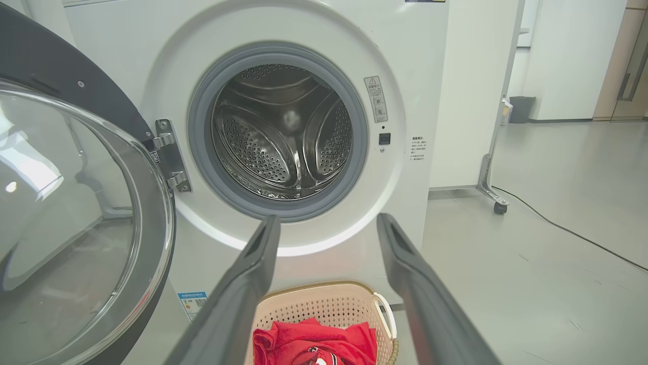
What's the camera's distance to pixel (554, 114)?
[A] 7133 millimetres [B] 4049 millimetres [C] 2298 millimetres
C
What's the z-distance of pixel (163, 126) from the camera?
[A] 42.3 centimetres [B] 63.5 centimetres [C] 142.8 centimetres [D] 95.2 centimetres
A
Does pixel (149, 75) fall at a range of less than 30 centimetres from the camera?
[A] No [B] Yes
A
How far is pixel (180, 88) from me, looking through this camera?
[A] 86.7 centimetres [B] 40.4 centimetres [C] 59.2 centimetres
B
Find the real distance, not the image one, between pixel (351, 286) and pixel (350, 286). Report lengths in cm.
0.1 centimetres
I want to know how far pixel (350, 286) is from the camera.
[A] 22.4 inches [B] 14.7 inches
A
